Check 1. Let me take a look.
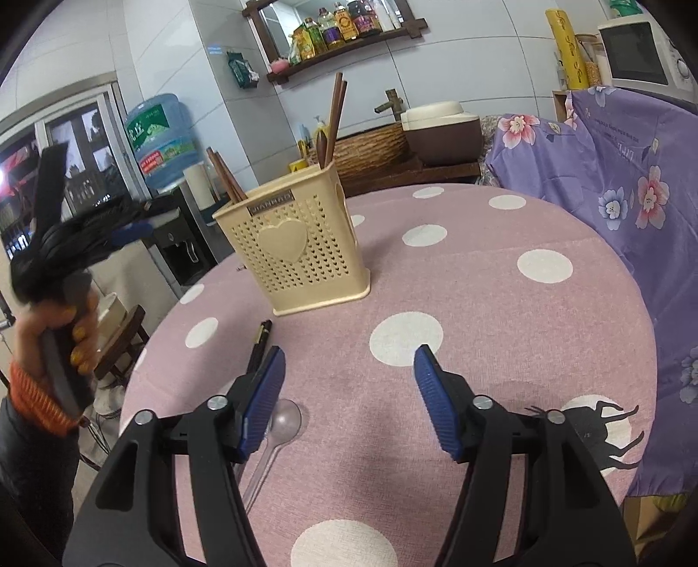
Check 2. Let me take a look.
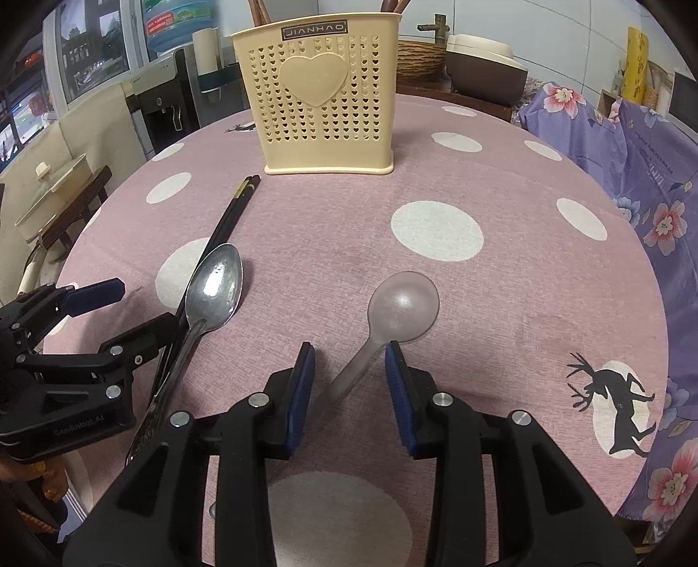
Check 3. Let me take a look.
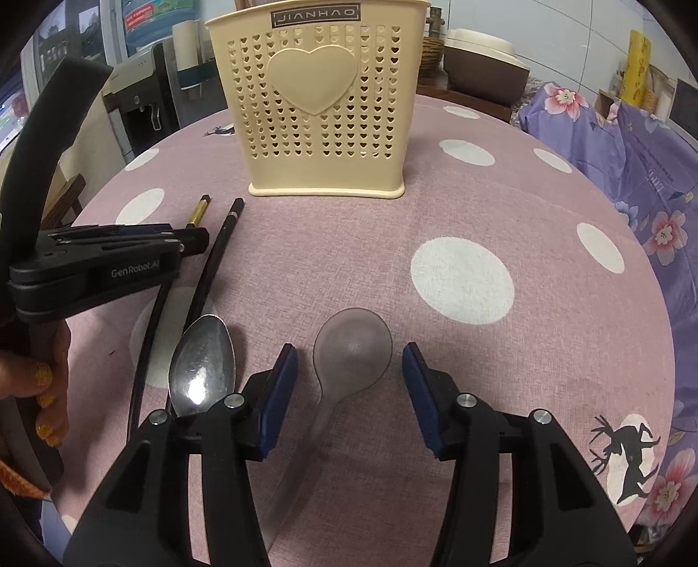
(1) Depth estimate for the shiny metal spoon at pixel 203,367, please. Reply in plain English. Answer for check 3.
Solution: The camera is separated from the shiny metal spoon at pixel 203,367 by 0.108 metres.
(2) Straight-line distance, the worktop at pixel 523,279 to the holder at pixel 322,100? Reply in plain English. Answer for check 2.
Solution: The distance separating the worktop at pixel 523,279 and the holder at pixel 322,100 is roughly 0.209 metres.
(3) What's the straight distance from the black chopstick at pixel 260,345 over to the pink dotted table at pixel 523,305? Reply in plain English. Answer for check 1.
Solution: In the real scene, the black chopstick at pixel 260,345 and the pink dotted table at pixel 523,305 are separated by 0.290 metres, point to point.
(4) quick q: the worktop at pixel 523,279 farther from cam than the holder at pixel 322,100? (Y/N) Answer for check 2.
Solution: N
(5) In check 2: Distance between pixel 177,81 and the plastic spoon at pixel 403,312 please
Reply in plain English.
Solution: Going straight from pixel 177,81 to the plastic spoon at pixel 403,312 covers 0.949 metres.
